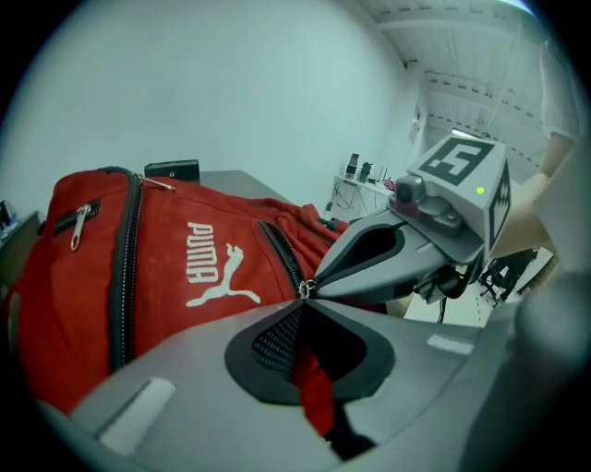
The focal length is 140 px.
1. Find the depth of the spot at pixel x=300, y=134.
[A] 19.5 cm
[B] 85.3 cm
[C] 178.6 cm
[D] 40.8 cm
B
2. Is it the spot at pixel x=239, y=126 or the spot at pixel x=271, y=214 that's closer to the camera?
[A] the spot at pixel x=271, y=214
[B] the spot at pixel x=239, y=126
A
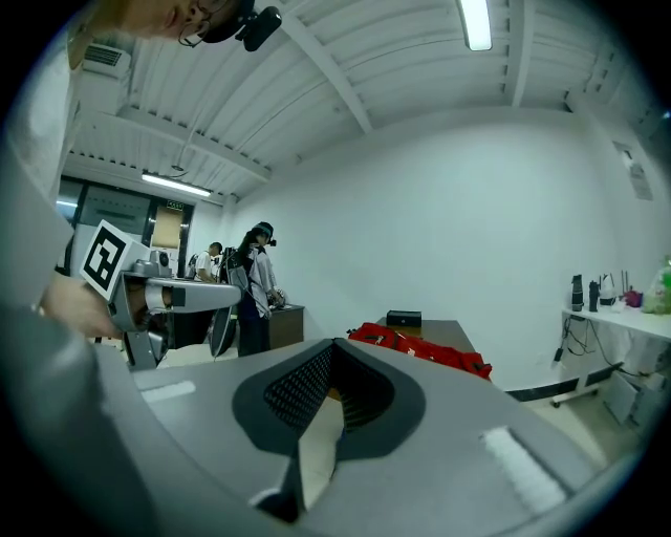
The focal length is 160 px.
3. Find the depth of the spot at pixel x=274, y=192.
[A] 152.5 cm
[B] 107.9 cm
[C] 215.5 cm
C
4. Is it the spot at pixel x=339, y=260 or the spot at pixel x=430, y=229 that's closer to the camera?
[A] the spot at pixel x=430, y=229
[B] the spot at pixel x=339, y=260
A
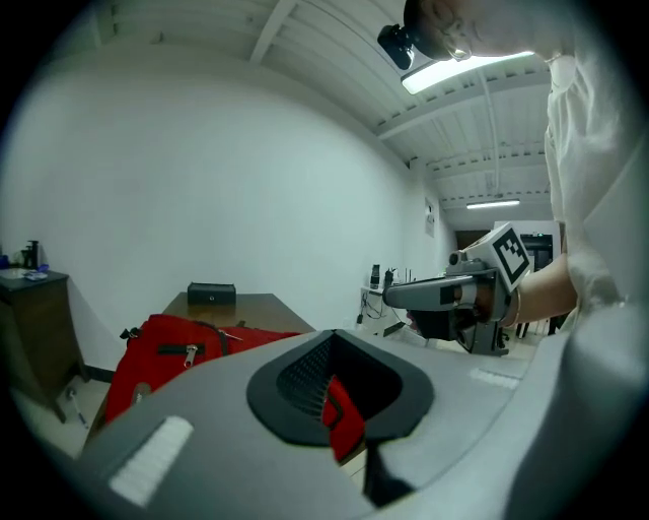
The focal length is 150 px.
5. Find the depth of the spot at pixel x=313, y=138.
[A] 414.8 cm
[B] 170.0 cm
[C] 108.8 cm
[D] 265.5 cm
C
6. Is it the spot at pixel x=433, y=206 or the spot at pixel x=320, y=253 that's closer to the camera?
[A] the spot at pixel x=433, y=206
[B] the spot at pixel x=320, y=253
B
